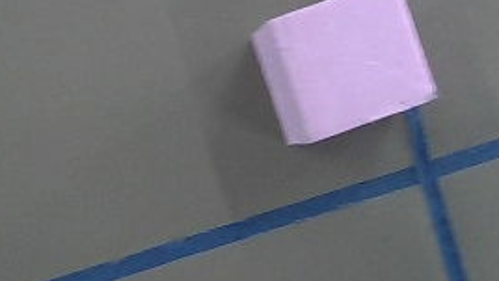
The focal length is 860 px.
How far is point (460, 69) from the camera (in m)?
0.464
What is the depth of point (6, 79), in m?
0.433
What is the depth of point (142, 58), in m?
0.442
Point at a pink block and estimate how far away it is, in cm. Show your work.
Position in the image: (345, 66)
Edge pixels: (269, 88), (417, 37)
Size in pixels = sqrt((417 - 269)**2 + (88 - 37)**2) = 157 px
Real size ~ 7.5 cm
Depth = focal length * real size / size in pixels = 860 * 7.5 / 157 = 41.1 cm
